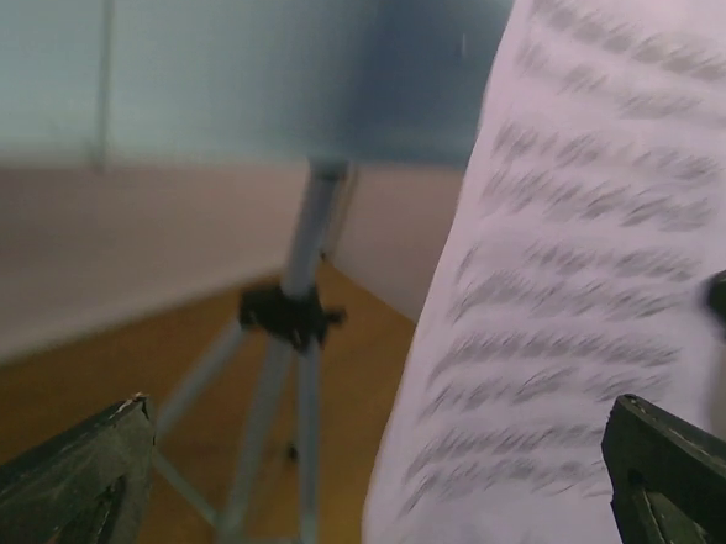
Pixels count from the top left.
Q: With 10 cm more along my pointing direction, would I still be short of the tripod?
A: Yes
Q: The tripod, left of the hand or right of it?
A: Left
